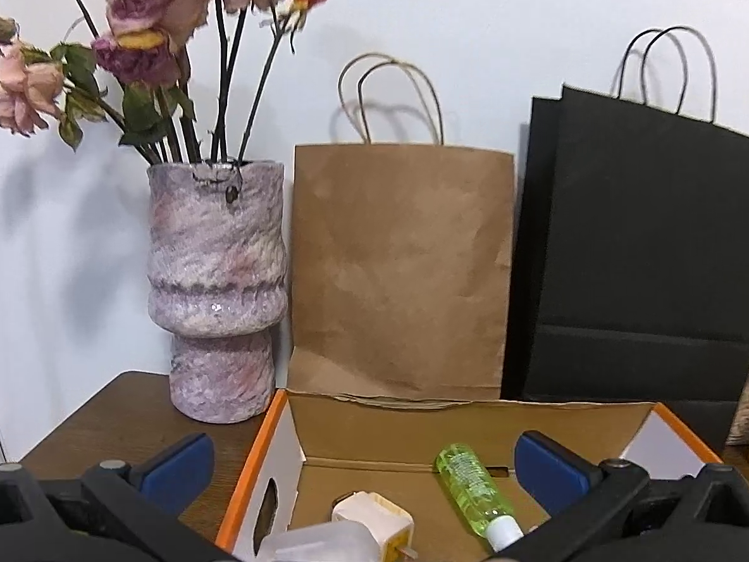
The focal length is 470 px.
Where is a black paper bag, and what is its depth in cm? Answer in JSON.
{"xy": [647, 251], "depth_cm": 34.9}
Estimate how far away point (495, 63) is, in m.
0.413
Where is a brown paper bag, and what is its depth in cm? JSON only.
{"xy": [400, 270], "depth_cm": 41.8}
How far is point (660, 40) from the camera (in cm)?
37.9
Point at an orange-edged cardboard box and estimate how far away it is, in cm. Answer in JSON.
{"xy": [267, 441], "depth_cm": 29.4}
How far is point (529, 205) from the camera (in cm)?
41.1
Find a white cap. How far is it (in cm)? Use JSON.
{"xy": [503, 532], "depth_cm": 27.7}
